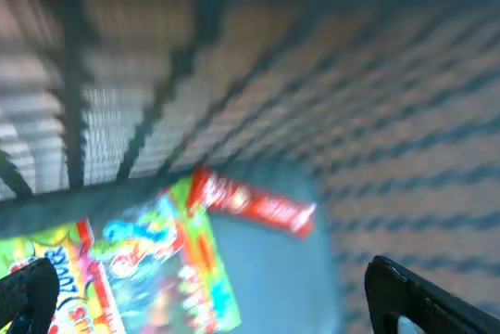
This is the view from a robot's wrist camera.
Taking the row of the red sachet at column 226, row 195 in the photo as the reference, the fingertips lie below it.
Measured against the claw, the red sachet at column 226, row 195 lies right.
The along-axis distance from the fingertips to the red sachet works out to 0.190m.
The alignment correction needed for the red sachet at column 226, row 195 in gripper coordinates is 0.013m right and 0.086m down.
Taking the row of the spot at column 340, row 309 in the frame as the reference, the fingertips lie above it.
